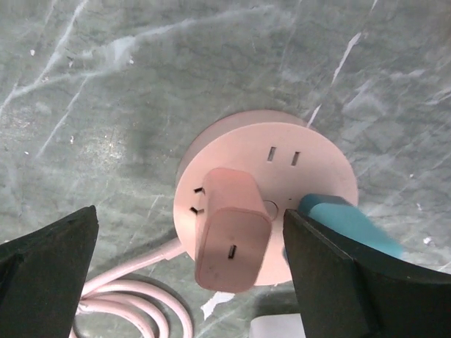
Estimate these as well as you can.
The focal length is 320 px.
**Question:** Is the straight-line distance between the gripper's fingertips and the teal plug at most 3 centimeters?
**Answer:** no

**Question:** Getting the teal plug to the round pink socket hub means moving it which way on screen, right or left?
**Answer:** left

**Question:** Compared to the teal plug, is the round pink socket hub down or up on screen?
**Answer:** up

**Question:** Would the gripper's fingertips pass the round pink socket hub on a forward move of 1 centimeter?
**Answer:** no

